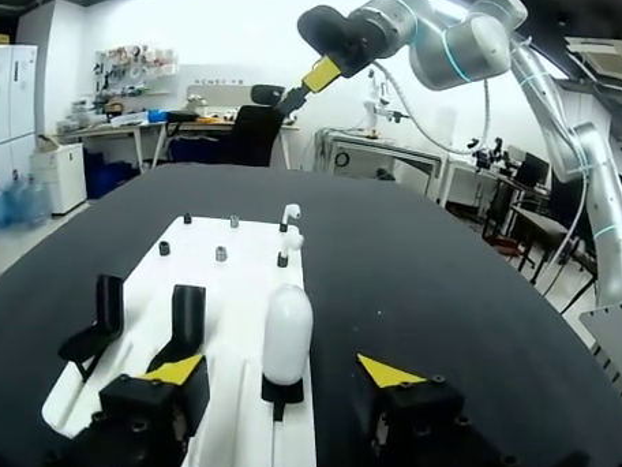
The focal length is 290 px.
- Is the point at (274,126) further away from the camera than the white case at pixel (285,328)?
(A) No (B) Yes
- B
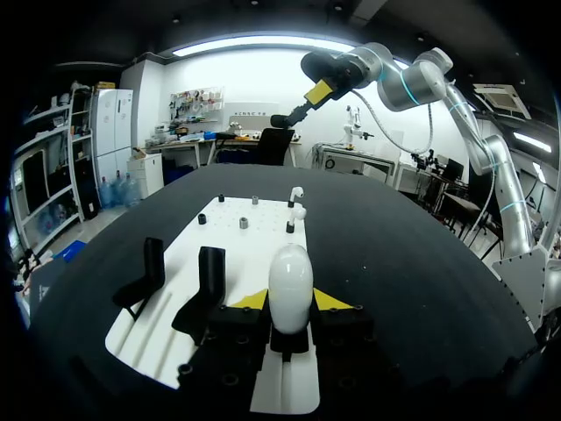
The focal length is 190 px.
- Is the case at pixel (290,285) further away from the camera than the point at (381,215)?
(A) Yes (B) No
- B
